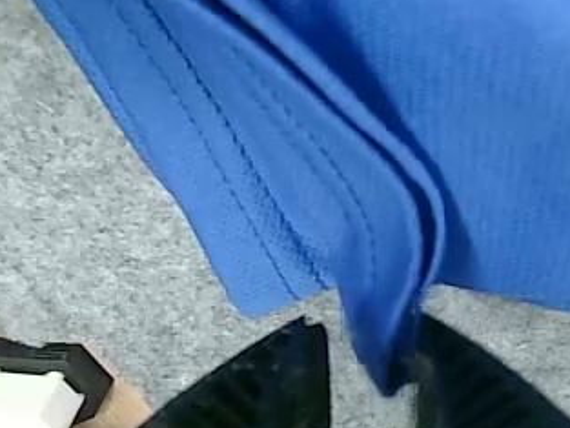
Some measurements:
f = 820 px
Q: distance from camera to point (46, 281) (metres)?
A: Looks like 0.192 m.
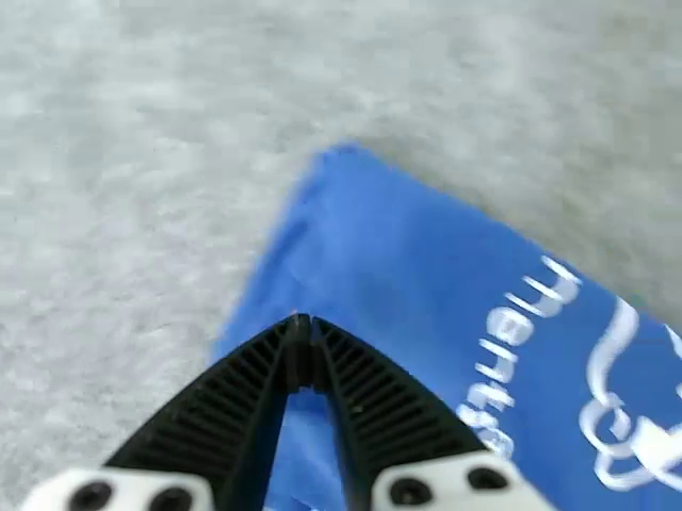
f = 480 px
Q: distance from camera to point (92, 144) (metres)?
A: Looks like 0.143 m.
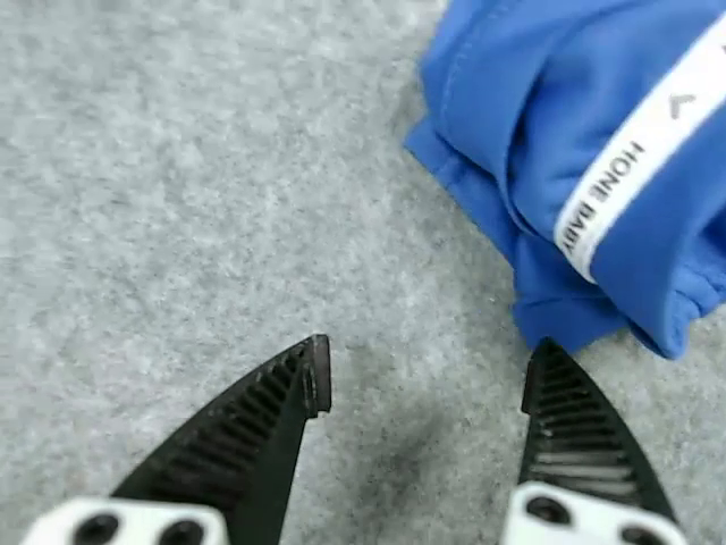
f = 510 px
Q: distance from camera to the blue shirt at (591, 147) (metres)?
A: Looks like 0.105 m.
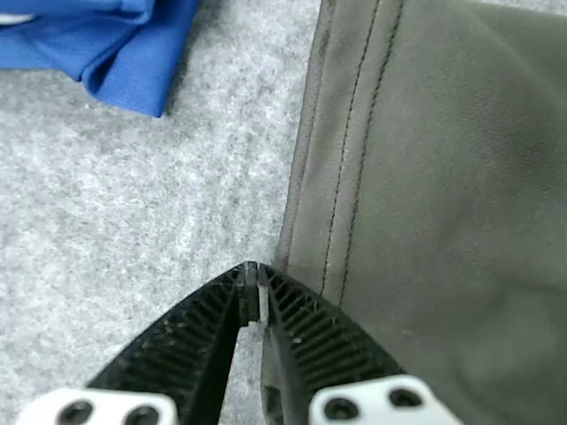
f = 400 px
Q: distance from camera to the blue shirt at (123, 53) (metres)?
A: Looks like 0.121 m.
